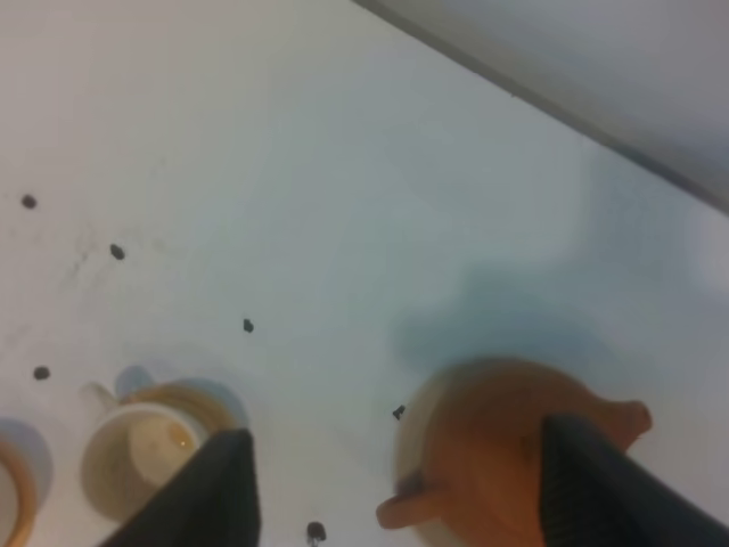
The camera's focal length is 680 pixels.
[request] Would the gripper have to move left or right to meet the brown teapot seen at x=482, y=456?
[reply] right
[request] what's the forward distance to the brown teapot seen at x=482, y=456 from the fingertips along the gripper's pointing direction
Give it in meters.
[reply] 0.165 meters
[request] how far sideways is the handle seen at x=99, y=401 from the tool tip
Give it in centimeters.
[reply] left by 13.5 centimeters
